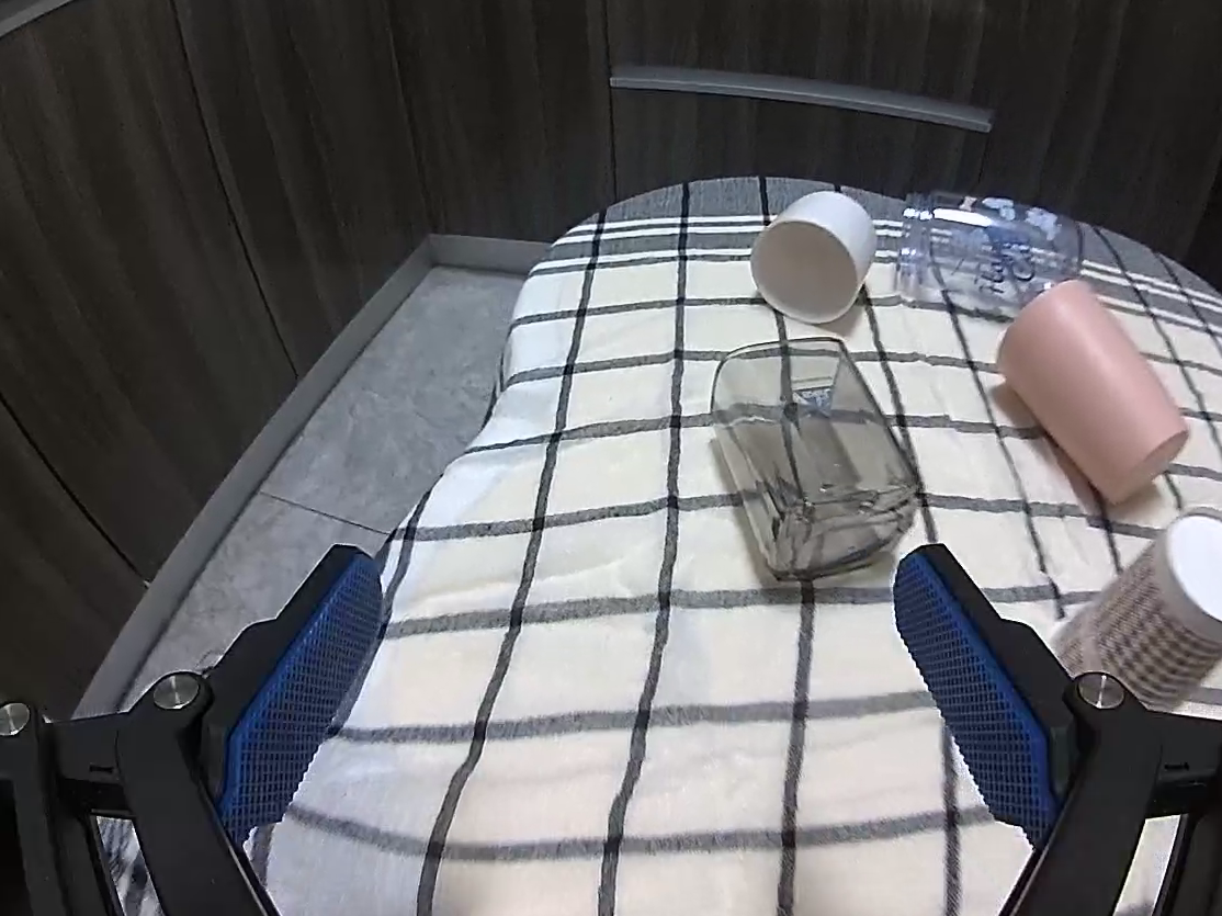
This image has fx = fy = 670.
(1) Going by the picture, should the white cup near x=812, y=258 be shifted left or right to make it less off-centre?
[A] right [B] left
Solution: [B] left
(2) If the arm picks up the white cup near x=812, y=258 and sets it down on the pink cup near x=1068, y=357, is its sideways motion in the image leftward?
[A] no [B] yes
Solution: [A] no
